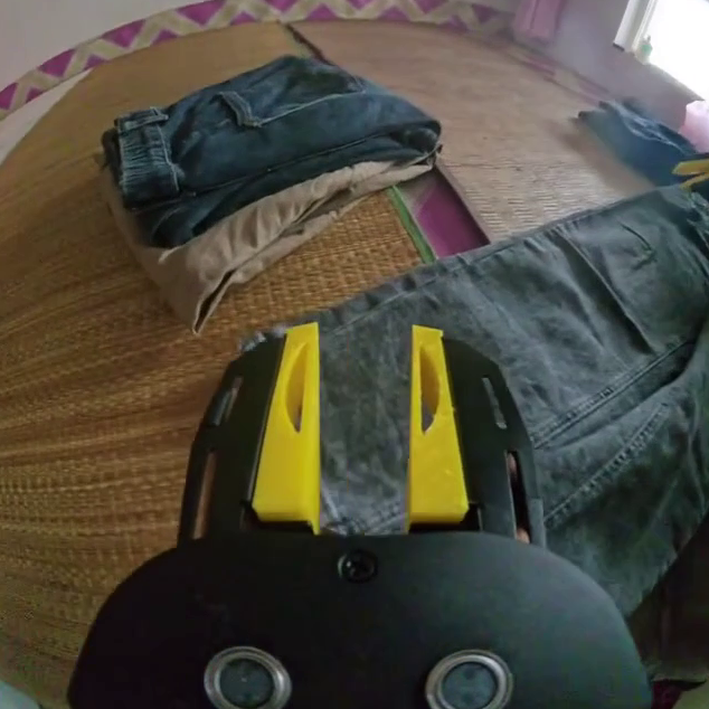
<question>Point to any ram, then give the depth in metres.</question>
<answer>not in view</answer>
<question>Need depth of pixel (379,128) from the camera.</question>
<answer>about 0.316 meters</answer>
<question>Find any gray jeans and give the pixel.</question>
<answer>(611,339)</answer>
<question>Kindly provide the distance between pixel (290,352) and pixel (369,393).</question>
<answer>about 0.148 meters</answer>
